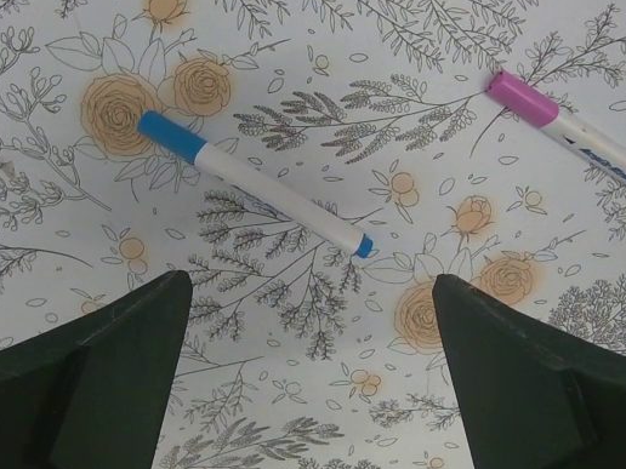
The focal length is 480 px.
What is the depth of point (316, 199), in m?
0.232
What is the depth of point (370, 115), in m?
0.221
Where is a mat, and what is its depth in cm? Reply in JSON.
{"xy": [308, 292], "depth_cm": 24.5}
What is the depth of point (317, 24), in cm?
21.1
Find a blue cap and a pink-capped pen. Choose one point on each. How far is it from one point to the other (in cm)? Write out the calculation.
Blue cap: at (172, 137), depth ≈ 21.6 cm
Pink-capped pen: at (592, 147), depth ≈ 21.1 cm
Difference across the image ≈ 18.9 cm
Depth difference = 21.6 − 21.1 = 0.5 cm
Total distance = √(difference across the image² + depth difference²) = √(18.9² + 0.5²) = 18.9 cm
